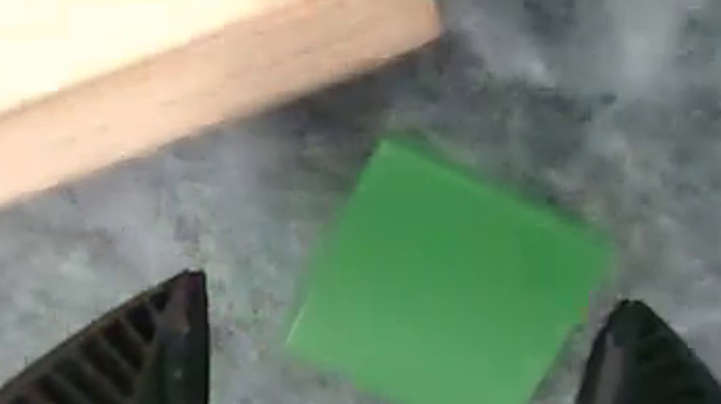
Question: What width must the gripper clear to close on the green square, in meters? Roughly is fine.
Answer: 0.04 meters.

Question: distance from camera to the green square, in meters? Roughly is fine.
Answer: 0.13 meters.

